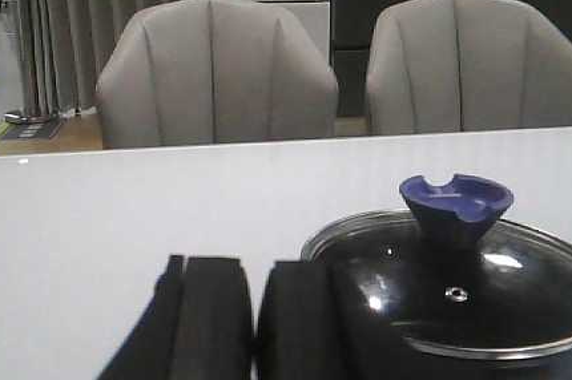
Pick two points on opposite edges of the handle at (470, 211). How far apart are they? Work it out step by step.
True span ≈ 4.6 cm
Edges: (413, 211), (503, 211)
Apparent span = 503 − 413 = 90 px
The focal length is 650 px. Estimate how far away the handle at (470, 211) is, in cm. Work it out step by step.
Depth = focal length × true span / apparent span = 650 × 4.6 / 90 = 33.2 cm
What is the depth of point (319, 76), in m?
1.322
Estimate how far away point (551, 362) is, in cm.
30.5
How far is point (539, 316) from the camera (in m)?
0.330
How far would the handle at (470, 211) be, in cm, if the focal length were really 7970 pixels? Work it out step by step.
Depth = focal length × true span / apparent span = 7970 × 4.6 / 90 = 407.4 cm
